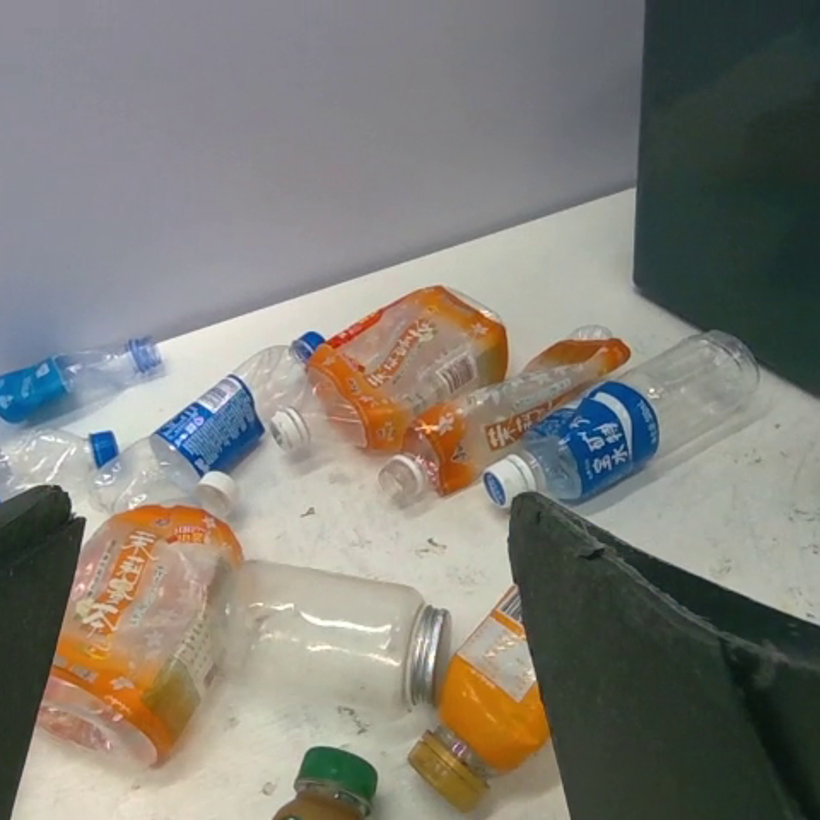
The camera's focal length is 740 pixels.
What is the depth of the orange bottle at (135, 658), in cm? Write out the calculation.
Physical size ≈ 14.8 cm
Endpoints: (110, 751), (177, 506)
Apparent size = sqrt((177 - 110)^2 + (751 - 506)^2) = 254 px
Depth = focal length * physical size / apparent size = 740 * 14.8 / 254 = 43.1 cm
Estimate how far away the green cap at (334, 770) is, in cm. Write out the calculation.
Physical size ≈ 3.9 cm
Endpoints: (301, 762), (376, 782)
Apparent size = sqrt((376 - 301)^2 + (782 - 762)^2) = 78 px
Depth = focal length * physical size / apparent size = 740 * 3.9 / 78 = 37.0 cm
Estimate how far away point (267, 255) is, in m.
0.730
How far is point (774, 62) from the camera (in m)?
0.450
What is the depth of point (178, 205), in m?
0.670
